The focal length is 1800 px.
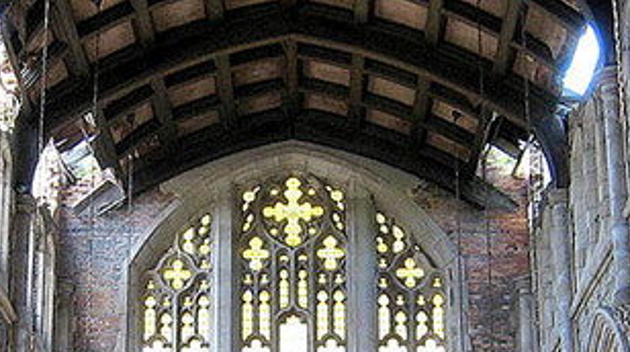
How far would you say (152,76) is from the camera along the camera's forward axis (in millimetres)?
26781

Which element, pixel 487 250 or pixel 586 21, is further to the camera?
pixel 487 250

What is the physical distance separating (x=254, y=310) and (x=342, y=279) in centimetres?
156

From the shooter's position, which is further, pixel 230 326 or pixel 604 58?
pixel 230 326

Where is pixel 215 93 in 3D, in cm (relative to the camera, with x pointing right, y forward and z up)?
(-162, 2951, 135)

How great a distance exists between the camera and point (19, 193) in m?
25.8

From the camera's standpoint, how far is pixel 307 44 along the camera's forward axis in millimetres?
27687

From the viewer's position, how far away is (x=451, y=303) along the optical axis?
2998 cm

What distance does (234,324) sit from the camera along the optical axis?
2979cm

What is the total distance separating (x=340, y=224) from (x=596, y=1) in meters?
9.45

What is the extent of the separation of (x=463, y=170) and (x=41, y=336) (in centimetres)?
757

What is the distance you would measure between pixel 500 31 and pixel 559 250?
336 cm

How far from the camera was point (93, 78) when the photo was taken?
87.7 ft

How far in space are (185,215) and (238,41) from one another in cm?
452

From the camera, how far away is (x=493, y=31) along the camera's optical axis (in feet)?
82.8

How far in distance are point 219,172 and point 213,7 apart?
186 inches

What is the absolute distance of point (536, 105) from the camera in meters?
26.5

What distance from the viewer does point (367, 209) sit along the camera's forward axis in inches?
1199

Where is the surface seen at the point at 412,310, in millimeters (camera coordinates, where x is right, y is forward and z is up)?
(1619, 30069, -2233)

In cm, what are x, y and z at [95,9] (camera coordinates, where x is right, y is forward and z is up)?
(-311, 2555, 236)

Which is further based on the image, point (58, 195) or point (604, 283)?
point (58, 195)
